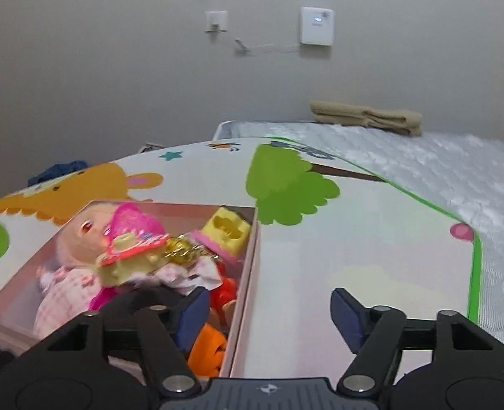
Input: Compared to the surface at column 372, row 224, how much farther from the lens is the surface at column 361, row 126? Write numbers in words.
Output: six hundred thirteen millimetres
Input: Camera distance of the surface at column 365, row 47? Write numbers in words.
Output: one thousand fifty-six millimetres
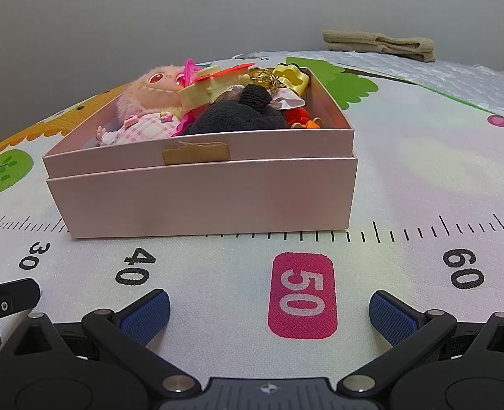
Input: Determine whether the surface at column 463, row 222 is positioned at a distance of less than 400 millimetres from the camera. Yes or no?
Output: yes
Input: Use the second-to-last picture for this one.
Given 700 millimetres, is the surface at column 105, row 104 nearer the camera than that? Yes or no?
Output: no
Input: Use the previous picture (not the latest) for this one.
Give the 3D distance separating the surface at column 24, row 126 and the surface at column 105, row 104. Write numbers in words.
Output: five hundred nine millimetres
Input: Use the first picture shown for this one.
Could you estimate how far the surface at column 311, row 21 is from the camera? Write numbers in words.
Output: one thousand fifteen millimetres
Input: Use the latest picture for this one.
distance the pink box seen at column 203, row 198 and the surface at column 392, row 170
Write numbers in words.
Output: one hundred sixty-two millimetres
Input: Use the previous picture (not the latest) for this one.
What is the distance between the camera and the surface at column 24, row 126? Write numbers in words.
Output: one thousand one hundred eighty-six millimetres
